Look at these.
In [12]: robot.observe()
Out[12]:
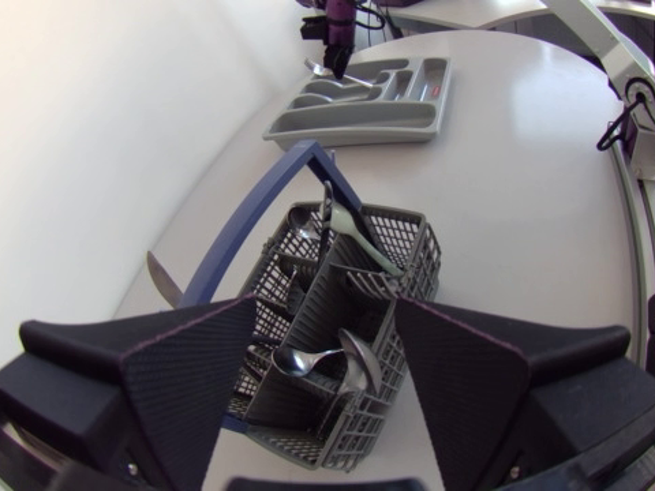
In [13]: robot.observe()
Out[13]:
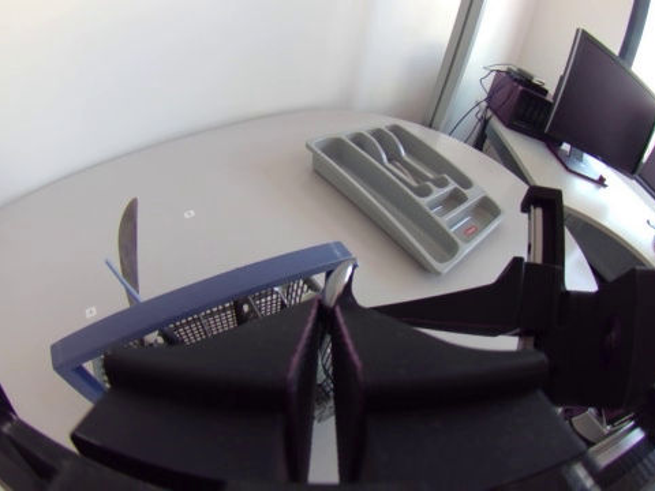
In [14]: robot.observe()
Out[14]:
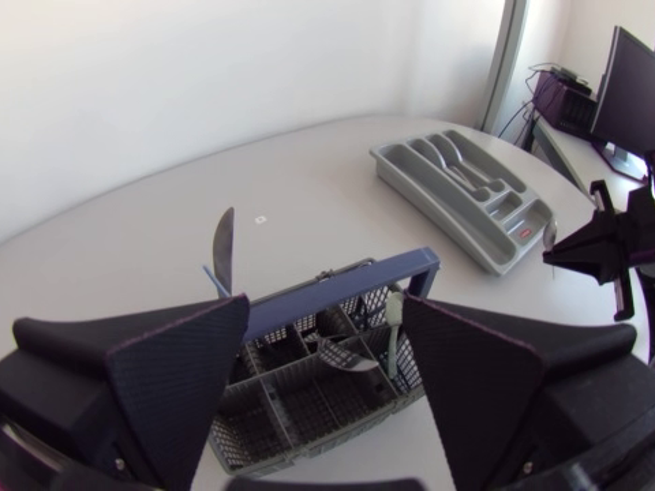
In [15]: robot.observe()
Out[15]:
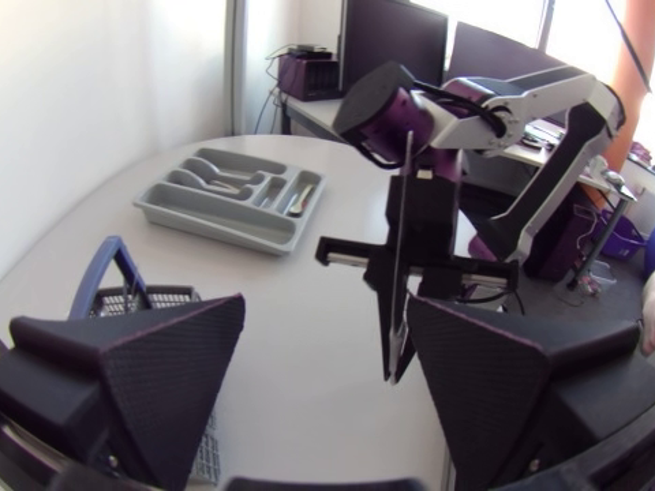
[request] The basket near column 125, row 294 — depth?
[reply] 30.5 centimeters
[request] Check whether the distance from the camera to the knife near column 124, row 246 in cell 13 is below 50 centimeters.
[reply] yep
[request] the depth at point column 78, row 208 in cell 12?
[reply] 50.7 centimeters
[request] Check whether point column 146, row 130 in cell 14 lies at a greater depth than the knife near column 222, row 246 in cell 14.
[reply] yep
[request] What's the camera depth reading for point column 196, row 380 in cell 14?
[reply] 7.1 centimeters
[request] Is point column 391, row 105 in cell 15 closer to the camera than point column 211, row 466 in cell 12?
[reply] yep
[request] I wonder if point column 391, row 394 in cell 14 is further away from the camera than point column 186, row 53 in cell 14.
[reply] nope
